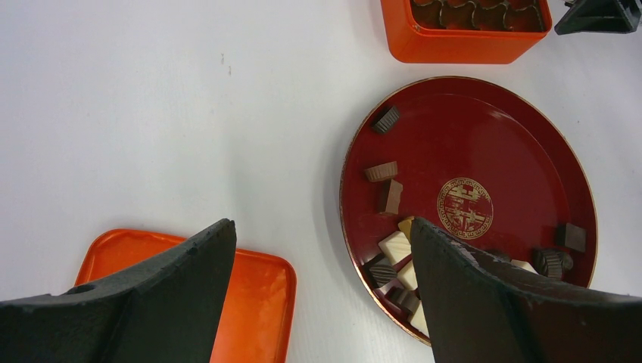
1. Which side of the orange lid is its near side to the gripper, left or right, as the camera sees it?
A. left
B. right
B. right
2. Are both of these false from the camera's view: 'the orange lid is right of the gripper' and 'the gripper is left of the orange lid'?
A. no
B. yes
B. yes
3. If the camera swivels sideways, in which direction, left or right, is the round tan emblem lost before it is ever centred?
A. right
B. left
B. left
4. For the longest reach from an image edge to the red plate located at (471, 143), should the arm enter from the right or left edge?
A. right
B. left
B. left
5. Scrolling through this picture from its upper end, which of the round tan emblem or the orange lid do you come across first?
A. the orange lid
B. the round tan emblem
B. the round tan emblem
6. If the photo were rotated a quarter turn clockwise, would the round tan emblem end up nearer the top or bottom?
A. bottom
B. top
A. bottom
